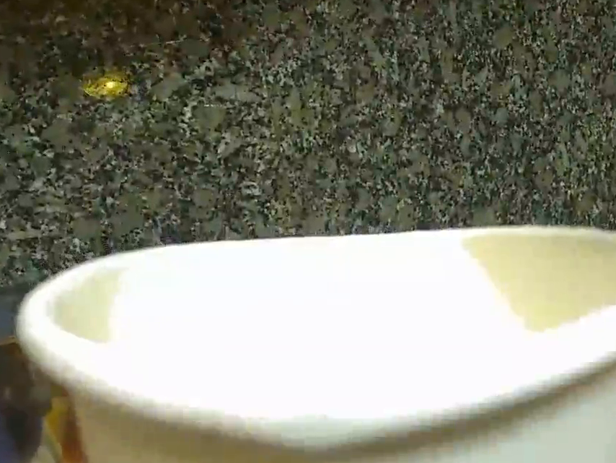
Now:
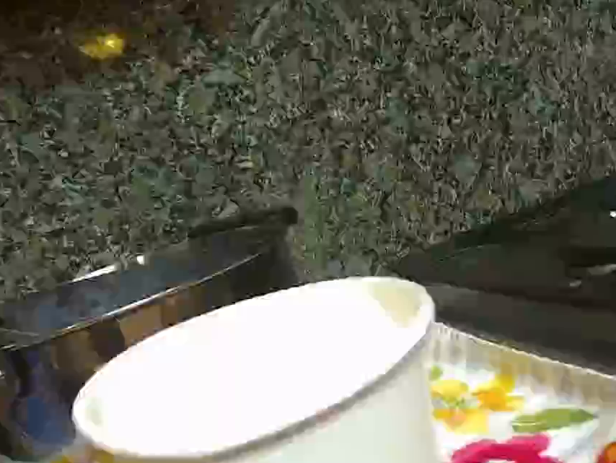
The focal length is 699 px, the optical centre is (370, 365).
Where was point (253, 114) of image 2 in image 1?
[266, 137]
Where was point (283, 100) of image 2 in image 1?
[300, 126]
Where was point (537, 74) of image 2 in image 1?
[566, 134]
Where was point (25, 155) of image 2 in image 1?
[5, 150]
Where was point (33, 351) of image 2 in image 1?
out of view
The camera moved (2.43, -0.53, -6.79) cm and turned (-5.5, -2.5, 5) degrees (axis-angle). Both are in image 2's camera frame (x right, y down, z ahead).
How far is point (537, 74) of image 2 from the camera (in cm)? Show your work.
In image 1: (566, 134)
Lens distortion: too large to triangulate
Estimated depth ≈ 70.4 cm
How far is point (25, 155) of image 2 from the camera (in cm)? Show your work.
In image 1: (5, 150)
Lens distortion: too large to triangulate
Estimated depth ≈ 50.6 cm
